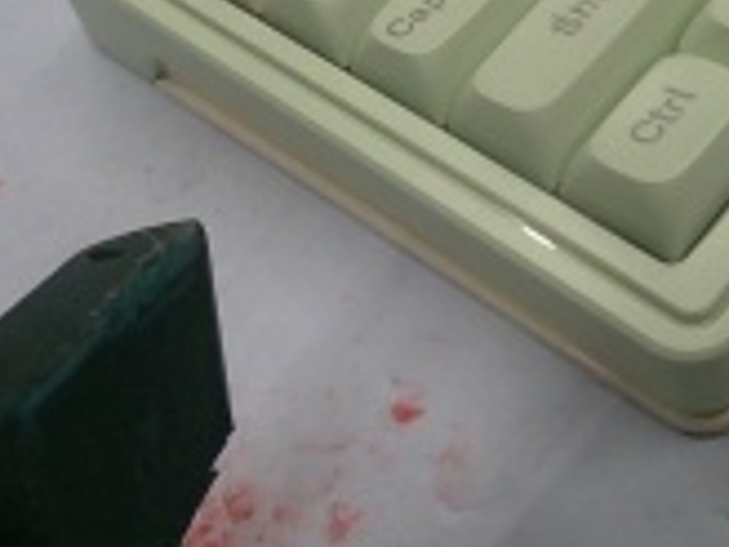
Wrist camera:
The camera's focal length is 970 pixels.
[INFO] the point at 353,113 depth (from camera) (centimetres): 13.5
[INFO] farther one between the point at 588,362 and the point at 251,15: point at 251,15
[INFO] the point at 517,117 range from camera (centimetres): 11.6
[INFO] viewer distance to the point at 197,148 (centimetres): 18.0
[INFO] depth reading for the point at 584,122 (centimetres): 11.6
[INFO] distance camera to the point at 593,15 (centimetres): 11.9
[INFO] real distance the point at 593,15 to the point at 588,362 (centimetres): 4.4
